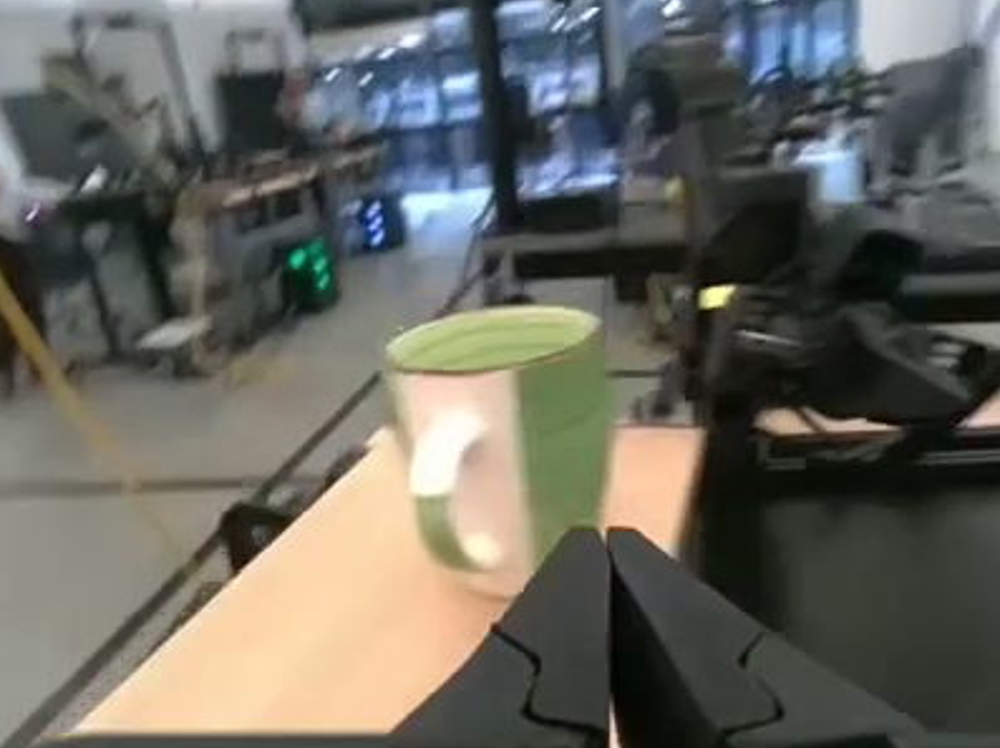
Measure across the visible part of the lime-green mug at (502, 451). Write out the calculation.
Physical size: about 8.3 cm
Endpoints: (409, 467), (610, 434)
Size in the image = sqrt((610 - 409)^2 + (467 - 434)^2) = 204 px
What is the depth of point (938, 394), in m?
0.402
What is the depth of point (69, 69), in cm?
439.6
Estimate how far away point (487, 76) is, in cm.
123.8
